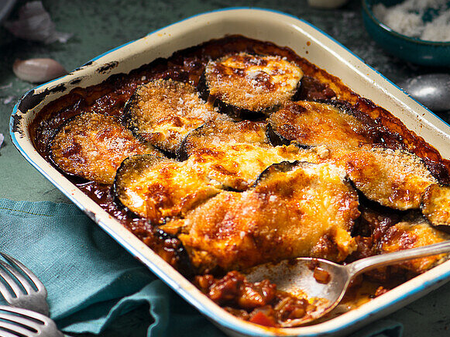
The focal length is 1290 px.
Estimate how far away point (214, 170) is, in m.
0.76
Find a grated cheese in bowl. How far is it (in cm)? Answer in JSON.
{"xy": [441, 12], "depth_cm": 91.9}
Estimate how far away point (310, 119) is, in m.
0.80
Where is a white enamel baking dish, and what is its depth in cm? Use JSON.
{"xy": [321, 59], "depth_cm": 84.4}
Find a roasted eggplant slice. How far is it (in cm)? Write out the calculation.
Location: (274, 220)
Opposite edges: (183, 244), (356, 199)
Size in pixels = √((356 - 183)² + (244 - 199)²) = 179 px
Physical size ≈ 10.2 cm
Depth = focal length × physical size / size in pixels = 1290 × 10.2 / 179 = 73.5 cm
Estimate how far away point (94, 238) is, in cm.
77.7
